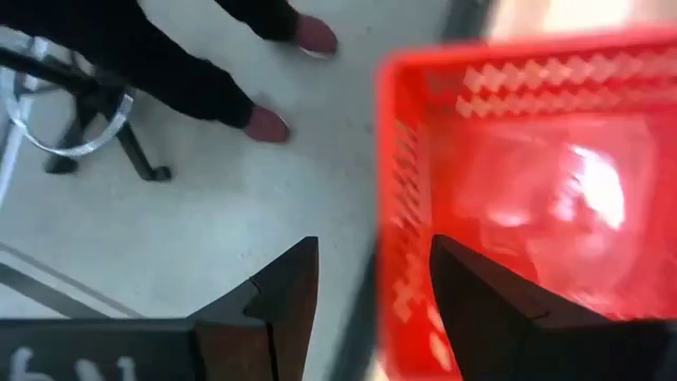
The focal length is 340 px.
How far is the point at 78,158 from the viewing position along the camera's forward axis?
1.236 m

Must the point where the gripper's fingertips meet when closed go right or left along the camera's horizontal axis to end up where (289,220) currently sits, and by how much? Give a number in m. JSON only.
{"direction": "left", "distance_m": 0.164}

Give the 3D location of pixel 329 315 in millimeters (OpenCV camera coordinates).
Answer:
(-28, 369, 1021)

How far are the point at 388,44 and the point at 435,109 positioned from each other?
0.936m

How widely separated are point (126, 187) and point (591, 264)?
53.11 inches

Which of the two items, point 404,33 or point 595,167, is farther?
point 404,33

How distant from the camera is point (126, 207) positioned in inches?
46.94

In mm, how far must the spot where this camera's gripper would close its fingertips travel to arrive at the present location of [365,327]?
81

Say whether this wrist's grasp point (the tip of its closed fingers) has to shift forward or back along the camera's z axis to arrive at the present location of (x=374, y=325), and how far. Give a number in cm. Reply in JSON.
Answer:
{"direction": "forward", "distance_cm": 6.2}

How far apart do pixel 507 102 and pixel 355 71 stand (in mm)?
930

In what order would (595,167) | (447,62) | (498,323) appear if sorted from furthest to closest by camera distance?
(595,167)
(447,62)
(498,323)

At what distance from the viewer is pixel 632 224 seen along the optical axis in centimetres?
15.2

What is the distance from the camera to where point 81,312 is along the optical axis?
4.057ft

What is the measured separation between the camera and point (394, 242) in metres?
0.126

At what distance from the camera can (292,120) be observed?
3.511 feet

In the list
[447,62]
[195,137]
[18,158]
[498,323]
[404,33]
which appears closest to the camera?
[498,323]

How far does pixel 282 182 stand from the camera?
42.15 inches

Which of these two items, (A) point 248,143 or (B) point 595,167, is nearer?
(B) point 595,167

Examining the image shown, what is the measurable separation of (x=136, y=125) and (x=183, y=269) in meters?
0.526

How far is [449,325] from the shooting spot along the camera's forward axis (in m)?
0.090

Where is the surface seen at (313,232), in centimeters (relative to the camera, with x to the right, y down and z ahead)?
(-7.7, 12.2, 104.4)

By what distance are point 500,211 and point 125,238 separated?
1.329m

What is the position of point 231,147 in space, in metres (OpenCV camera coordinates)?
(-0.350, -0.145, 1.111)

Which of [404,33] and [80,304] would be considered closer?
[404,33]

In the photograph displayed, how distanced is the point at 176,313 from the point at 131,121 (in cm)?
68.1

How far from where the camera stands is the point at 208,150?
3.699 feet

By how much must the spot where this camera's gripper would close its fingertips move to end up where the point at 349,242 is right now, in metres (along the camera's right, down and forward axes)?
(0.021, 0.132, 0.910)
